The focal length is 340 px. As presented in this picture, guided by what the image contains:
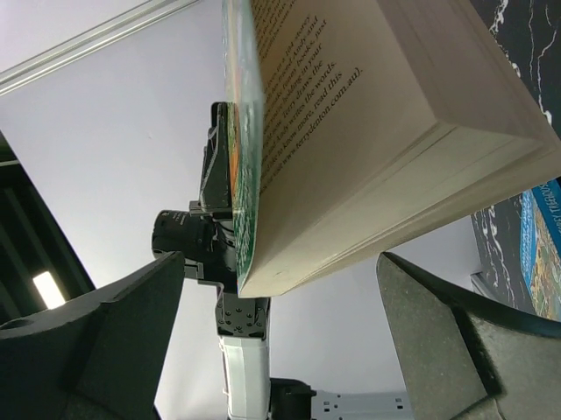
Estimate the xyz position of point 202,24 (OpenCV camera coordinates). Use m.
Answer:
(-0.159, -0.370, 0.665)

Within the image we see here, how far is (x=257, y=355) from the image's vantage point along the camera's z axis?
40.9cm

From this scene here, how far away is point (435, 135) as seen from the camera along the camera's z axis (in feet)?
0.212

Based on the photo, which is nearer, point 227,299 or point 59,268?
point 227,299

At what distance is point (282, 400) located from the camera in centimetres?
51.9

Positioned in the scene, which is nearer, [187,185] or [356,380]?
[187,185]

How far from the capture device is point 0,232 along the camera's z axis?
1881 millimetres

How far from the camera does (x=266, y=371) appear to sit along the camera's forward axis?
436 millimetres

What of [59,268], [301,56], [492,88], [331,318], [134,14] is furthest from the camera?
[59,268]

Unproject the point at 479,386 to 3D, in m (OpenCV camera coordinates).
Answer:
(0.042, 0.037, 0.074)

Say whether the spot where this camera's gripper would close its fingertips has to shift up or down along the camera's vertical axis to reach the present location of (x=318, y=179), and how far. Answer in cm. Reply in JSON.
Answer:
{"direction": "up", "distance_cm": 2.9}

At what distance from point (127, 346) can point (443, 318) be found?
0.087 meters

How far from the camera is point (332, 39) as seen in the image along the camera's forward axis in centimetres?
9.0

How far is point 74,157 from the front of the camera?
79.7 centimetres

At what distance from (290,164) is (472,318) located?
0.065 meters

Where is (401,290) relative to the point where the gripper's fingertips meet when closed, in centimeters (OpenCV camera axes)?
(4.3, 0.8, -2.8)

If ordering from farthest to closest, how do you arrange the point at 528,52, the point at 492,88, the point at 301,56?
the point at 528,52
the point at 301,56
the point at 492,88

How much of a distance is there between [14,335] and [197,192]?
2.407ft

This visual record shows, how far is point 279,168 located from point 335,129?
0.103 ft

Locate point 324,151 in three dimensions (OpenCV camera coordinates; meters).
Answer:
(0.011, -0.017, 0.093)

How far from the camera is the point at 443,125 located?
0.063m

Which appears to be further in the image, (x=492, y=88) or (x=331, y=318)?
(x=331, y=318)

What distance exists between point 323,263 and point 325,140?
0.194 ft

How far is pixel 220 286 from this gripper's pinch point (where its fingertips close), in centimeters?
23.6

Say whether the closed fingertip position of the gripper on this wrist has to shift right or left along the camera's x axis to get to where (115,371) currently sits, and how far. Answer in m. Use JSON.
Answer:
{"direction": "left", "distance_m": 0.042}

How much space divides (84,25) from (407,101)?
0.802 metres

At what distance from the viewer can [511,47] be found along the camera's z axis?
1.090 feet
